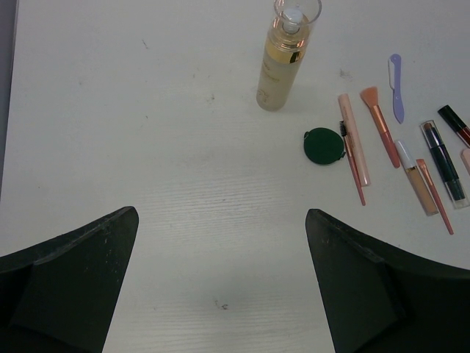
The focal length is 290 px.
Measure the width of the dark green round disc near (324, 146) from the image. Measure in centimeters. 5.3 cm
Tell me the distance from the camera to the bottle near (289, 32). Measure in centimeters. 25.9 cm
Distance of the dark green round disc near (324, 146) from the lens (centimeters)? 38.0 cm
